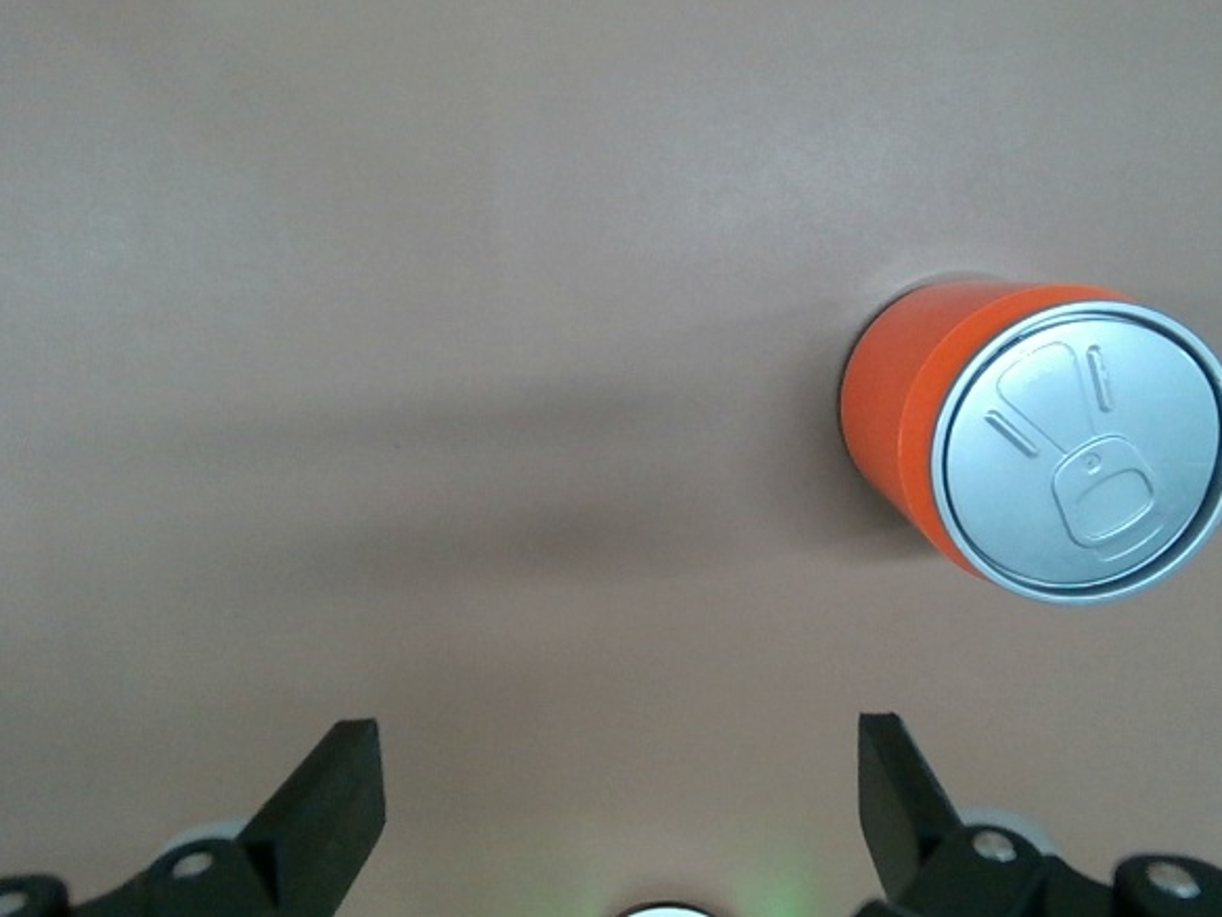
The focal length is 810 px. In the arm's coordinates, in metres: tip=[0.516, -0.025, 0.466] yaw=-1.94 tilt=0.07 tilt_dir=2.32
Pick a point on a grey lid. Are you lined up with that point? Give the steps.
Grey lid: pixel (1091, 430)
Spot straight below the gripper: (674, 399)
Gap right in the image ≈ 0.224 m
Gap up in the image ≈ 0.012 m, after correcting for the viewing angle (in raw pixels, the point is below the landing spot)
Image right, in the arm's axes = (cos(yaw), sin(yaw)) = (cos(-1.94), sin(-1.94)) = (-0.361, -0.933)
Image up, in the arm's axes = (-sin(yaw), cos(yaw)) = (0.933, -0.361)
Move = gap right × image right + gap up × image up = 0.224 × (-0.361, -0.933) + 0.012 × (0.933, -0.361) = (-0.070, -0.213) m
New position = tip + move = (0.516, -0.025) + (-0.070, -0.213) = (0.446, -0.238) m
Length of the move = √((-0.070)² + (-0.213)²) = 0.224 m
Lined up (within 0.02 m)? 0.224 ≥ 0.02, so no
